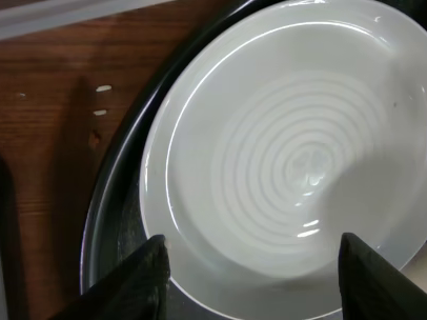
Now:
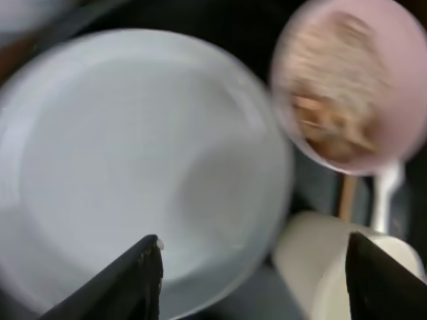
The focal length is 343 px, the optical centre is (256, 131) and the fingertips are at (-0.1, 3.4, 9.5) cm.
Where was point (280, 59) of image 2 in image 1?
out of view
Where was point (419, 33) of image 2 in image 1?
out of view
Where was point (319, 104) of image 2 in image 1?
out of view
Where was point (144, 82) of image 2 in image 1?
[337, 61]
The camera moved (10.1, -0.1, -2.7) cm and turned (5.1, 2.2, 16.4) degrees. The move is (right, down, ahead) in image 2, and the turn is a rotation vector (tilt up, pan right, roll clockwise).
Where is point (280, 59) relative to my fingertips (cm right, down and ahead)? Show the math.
In image 1: out of view, so can't triangulate
Depth by eye ≈ 21.1 cm
Right of the camera = (x - centre x) * depth / focal length = (280 - 256) * 21.1 / 343 = 1.5 cm
Down from the camera = (y - centre y) * depth / focal length = (59 - 131) * 21.1 / 343 = -4.4 cm
Offset = (right, down, depth) - fingertips = (1.5, -4.4, 21.1) - (-0.1, 3.4, 9.5) = (1.6, -7.8, 11.6) cm
Would the fingertips close on that exact spot? no
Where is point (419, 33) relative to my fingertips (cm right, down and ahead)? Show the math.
In image 1: out of view, so can't triangulate
Depth by eye ≈ 23.6 cm
Right of the camera = (x - centre x) * depth / focal length = (419 - 256) * 23.6 / 343 = 11.2 cm
Down from the camera = (y - centre y) * depth / focal length = (33 - 131) * 23.6 / 343 = -6.7 cm
Offset = (right, down, depth) - fingertips = (11.2, -6.7, 23.6) - (-0.1, 3.4, 9.5) = (11.3, -10.1, 14.1) cm
Would the fingertips close on that exact spot? no
